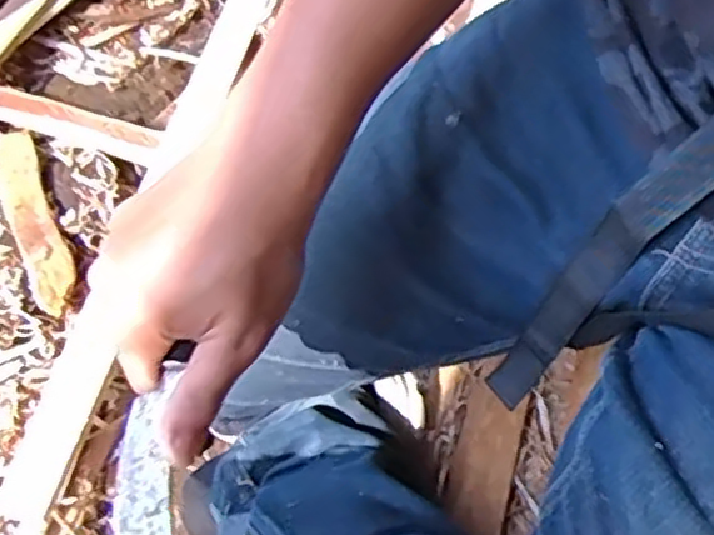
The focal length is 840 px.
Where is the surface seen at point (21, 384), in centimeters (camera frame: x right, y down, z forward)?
(-39.4, 13.8, 101.0)

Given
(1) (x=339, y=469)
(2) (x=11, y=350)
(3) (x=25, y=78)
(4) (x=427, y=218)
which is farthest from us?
(3) (x=25, y=78)

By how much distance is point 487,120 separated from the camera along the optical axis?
426 millimetres

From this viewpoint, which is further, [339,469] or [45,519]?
[45,519]

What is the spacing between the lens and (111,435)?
99.0 centimetres

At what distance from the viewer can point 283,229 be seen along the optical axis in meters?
0.33

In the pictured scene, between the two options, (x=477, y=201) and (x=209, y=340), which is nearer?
(x=209, y=340)

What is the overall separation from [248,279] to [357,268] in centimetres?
12.0

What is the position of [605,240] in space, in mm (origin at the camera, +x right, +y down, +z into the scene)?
(113, -12, 376)

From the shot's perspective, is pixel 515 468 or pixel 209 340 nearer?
pixel 209 340

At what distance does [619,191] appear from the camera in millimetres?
369

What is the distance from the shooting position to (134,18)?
1.27 meters

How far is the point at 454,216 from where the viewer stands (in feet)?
1.40

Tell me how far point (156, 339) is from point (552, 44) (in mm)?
242

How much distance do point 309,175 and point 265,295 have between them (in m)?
0.05

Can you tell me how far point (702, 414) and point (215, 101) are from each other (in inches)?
36.36

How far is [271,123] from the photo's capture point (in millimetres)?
333

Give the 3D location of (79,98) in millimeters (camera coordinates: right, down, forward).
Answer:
(-382, -234, 1179)

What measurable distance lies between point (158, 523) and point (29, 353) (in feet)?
2.56

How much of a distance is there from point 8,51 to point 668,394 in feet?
3.47

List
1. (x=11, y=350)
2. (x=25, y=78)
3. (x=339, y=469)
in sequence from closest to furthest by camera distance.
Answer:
(x=339, y=469), (x=11, y=350), (x=25, y=78)

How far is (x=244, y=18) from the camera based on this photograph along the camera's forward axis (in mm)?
1208

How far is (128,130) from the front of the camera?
3.645 ft
